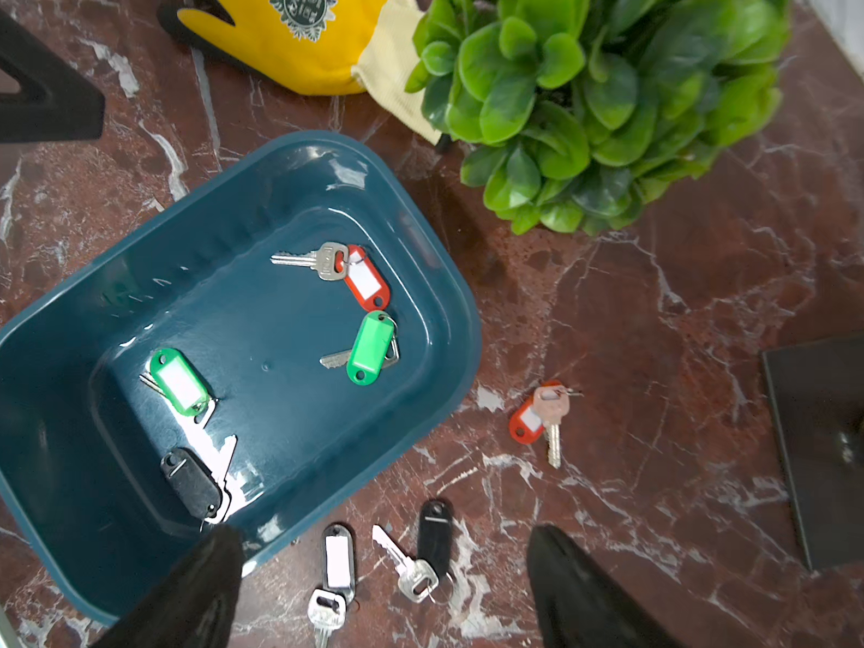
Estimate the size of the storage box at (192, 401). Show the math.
Actual size ≈ 24.6 cm
Opposite edges: (17, 525), (435, 232)
Apparent size = √((435 − 17)² + (525 − 232)²) = 510 px
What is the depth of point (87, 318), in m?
0.21
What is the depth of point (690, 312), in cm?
26.4
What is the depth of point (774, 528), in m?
0.26
